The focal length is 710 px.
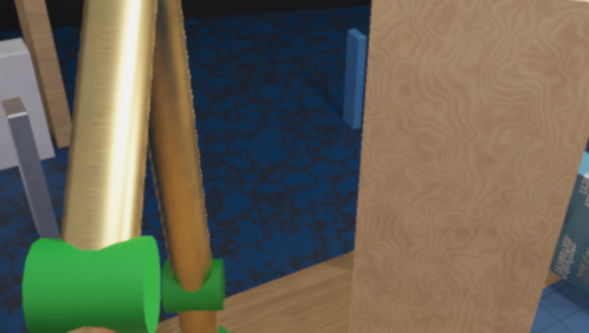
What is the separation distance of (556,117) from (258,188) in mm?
1743

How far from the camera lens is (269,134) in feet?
8.363

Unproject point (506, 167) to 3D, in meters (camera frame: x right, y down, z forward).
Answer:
(0.187, 0.000, 0.617)

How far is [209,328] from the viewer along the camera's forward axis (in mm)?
868

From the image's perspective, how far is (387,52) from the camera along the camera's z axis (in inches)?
23.05

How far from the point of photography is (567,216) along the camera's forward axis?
99.9 centimetres

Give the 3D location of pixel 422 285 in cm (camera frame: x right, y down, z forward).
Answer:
(13.1, 12.2, 71.9)

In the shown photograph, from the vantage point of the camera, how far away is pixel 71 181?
446 millimetres

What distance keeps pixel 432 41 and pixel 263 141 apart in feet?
6.408

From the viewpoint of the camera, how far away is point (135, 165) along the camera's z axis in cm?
45.5

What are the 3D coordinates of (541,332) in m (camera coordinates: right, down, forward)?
(0.344, 0.232, 0.959)

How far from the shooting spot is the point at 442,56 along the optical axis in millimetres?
574

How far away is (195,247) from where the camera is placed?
0.772 meters

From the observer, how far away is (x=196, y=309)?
0.833m
